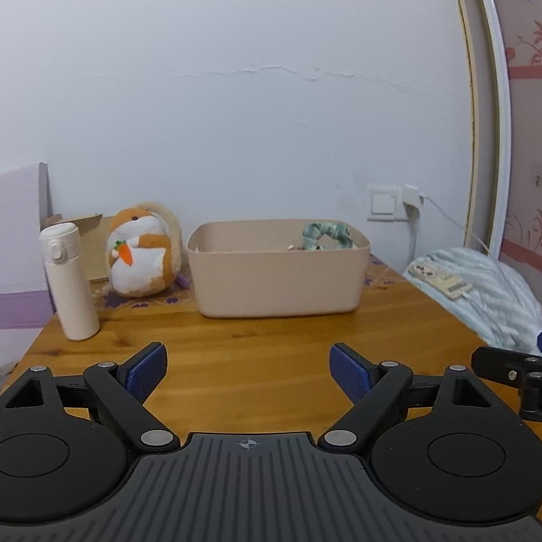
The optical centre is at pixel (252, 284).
Q1. In centimeters, what is the displacement from the camera's optical center to the green scrunchie? Use the axes x right, y up, z backward.
A1. 12.7, 5.9, -48.8

Q2. What is the position of the plush hamster expressed in the camera frame? Axes: x right, y up, z backward. Answer in centimeters.
A2. -18.4, 2.4, -52.7

Q3. Assuming the axes x right, y up, z backward, what is the location of the white flask in centimeters relative to the camera?
A3. -26.4, -1.7, -40.3

